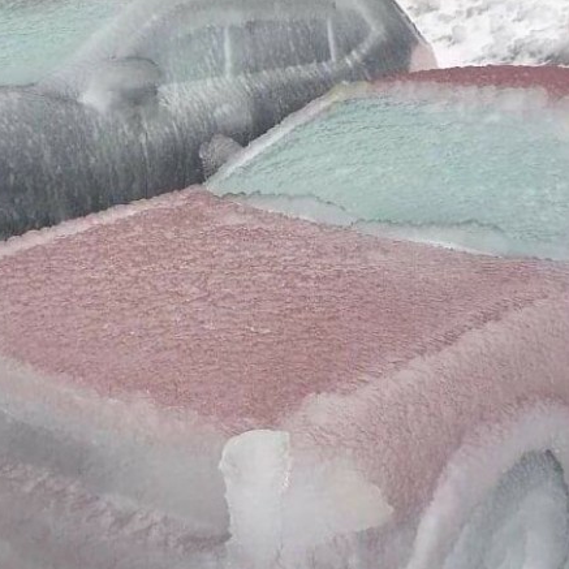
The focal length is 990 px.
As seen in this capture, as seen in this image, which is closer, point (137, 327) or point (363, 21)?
point (137, 327)

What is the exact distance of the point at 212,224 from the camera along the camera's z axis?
2.81m

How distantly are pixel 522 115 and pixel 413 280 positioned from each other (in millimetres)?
870

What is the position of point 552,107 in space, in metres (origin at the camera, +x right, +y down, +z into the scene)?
(0.78, -0.52, 2.96)

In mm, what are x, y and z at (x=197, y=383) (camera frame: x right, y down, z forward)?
(-163, 185, 1842)

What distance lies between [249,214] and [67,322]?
2.98 feet

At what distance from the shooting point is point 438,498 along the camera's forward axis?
188cm

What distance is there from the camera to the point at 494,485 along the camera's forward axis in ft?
6.57

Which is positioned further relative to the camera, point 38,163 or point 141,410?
point 38,163

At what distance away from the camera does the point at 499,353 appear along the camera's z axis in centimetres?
210

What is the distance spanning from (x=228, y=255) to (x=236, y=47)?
2.43m

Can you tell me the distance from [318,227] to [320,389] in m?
1.02

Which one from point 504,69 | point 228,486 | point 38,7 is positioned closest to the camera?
point 228,486

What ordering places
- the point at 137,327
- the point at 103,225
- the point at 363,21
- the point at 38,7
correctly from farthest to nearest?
1. the point at 363,21
2. the point at 38,7
3. the point at 103,225
4. the point at 137,327

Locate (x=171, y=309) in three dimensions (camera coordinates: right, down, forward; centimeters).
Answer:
(-25, 5, 219)

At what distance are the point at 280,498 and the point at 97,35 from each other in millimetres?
3104

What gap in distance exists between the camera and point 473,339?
6.83 ft

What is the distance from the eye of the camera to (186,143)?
4408 mm

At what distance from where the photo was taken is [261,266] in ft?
8.08

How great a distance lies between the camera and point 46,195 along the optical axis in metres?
3.87

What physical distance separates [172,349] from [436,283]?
70cm

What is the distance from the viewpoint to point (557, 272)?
246cm
